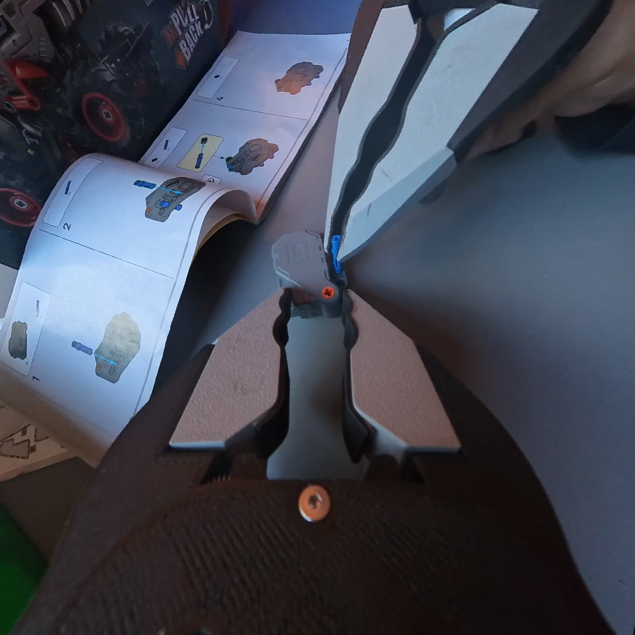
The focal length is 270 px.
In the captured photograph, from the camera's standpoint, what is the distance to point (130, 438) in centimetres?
6.5

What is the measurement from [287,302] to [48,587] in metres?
0.10

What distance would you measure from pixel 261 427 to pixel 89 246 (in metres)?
0.17

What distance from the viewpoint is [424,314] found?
15.5cm

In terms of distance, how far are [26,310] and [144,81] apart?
0.19 meters

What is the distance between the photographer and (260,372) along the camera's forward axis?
0.08 m

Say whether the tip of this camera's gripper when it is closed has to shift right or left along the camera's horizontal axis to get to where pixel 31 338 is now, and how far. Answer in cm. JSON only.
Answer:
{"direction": "left", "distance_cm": 18.0}

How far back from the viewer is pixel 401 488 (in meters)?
0.05

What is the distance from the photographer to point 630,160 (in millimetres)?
167

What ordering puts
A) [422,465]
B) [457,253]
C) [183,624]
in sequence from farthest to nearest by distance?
[457,253]
[422,465]
[183,624]

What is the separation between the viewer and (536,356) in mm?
141

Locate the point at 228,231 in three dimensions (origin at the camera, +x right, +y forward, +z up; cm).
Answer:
(-6.4, 19.2, 6.2)

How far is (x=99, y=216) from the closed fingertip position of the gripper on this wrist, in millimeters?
140

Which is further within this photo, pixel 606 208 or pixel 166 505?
pixel 606 208

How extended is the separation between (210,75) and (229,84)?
0.97 inches

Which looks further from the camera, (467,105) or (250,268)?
(250,268)

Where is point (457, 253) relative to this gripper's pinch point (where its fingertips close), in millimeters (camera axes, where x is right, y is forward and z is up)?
(86, 11, 24)

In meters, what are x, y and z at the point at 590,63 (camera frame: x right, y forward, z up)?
(0.112, 0.109, 0.104)

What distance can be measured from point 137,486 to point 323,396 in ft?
0.33

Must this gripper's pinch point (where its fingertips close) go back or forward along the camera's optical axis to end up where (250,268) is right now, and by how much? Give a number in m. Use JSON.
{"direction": "forward", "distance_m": 0.028}

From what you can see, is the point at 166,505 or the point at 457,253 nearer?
the point at 166,505

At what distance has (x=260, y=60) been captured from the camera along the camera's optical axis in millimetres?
244

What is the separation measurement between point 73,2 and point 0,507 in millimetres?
295

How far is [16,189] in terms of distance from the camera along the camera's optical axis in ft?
0.53

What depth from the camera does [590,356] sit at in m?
0.14

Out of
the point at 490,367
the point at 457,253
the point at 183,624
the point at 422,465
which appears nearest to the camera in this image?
the point at 183,624

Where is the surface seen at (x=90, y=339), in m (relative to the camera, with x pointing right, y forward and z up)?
(-0.134, 0.157, -0.013)
